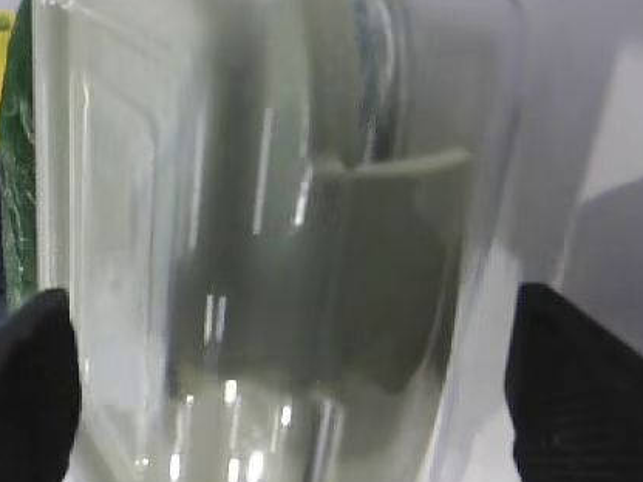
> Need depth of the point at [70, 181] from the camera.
Roughly 15.0 centimeters
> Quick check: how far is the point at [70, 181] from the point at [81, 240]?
Roughly 1.2 centimeters
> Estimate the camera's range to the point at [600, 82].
Roughly 11.7 centimeters
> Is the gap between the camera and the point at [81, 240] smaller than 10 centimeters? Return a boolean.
False
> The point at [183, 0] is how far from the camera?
Roughly 9.6 centimeters
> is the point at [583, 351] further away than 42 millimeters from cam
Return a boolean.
True
